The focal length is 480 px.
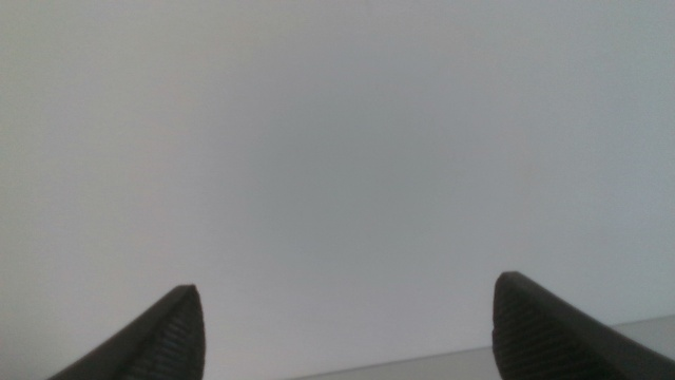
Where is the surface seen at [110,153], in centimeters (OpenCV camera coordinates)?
(-23.3, -3.9, 48.3)

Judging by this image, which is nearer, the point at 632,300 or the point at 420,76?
the point at 420,76

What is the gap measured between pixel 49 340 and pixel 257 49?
39.9 cm

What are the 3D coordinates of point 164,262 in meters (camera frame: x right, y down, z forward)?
(-0.197, 0.077, 0.529)

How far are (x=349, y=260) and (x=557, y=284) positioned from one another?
29.4cm

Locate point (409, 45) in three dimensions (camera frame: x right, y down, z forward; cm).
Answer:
(7.2, -15.6, 51.0)

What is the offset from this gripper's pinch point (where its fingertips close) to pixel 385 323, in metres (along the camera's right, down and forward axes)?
(0.053, 0.143, 0.506)

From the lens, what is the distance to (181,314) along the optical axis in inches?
3.99

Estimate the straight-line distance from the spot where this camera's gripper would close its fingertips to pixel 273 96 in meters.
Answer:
0.41

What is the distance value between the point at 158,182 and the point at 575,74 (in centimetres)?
47.7

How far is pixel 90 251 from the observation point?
505 millimetres

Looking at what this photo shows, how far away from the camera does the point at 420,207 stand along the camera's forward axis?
0.57 m

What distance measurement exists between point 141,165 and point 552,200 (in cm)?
47.9

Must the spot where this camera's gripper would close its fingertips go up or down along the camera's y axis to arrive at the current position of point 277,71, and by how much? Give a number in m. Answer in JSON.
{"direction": "up", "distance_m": 0.153}

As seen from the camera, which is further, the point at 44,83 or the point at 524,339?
the point at 44,83

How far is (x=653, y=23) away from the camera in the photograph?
546 mm

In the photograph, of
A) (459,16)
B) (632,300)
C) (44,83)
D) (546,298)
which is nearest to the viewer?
(546,298)

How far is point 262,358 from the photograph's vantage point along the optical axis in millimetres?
611

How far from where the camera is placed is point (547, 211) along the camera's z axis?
60.0cm

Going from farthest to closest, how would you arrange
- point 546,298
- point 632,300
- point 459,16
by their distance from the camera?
point 632,300, point 459,16, point 546,298

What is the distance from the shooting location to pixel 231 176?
0.51m

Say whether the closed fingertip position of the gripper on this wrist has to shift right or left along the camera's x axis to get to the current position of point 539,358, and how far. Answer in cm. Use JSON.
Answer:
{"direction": "right", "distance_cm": 3.6}

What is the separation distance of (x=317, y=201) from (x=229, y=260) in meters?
0.12

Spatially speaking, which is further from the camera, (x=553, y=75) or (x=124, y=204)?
(x=553, y=75)

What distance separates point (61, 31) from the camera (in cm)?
44.5

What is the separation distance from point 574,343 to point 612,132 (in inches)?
22.84

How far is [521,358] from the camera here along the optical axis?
104 millimetres
